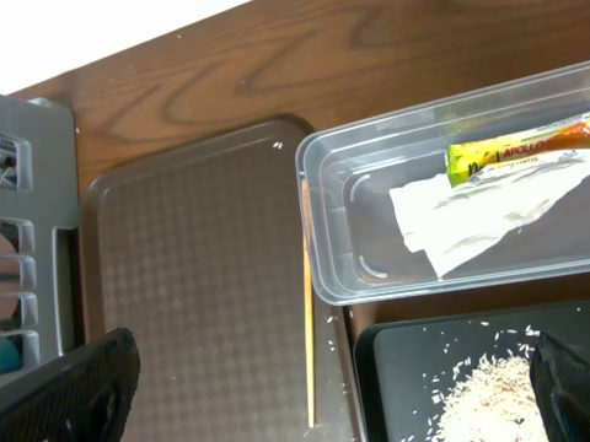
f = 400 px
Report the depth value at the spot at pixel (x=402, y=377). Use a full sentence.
The spot at pixel (x=402, y=377) is at a depth of 354 mm.

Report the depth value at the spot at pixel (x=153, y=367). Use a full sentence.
The spot at pixel (x=153, y=367) is at a depth of 450 mm.

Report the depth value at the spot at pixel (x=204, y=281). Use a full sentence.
The spot at pixel (x=204, y=281) is at a depth of 441 mm.

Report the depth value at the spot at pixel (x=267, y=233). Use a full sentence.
The spot at pixel (x=267, y=233) is at a depth of 421 mm.

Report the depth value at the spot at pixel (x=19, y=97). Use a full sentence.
The spot at pixel (x=19, y=97) is at a depth of 589 mm.

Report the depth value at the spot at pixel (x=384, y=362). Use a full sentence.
The spot at pixel (x=384, y=362) is at a depth of 362 mm.

